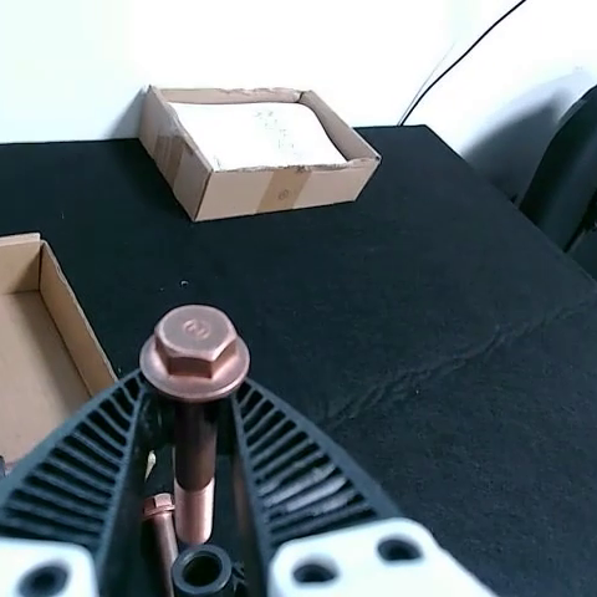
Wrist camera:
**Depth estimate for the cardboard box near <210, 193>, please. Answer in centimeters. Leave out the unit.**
40.3

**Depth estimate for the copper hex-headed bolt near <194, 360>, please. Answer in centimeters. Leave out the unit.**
10.8

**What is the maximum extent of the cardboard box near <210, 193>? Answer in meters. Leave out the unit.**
0.197

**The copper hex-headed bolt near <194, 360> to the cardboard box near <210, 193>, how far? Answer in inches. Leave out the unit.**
12.1

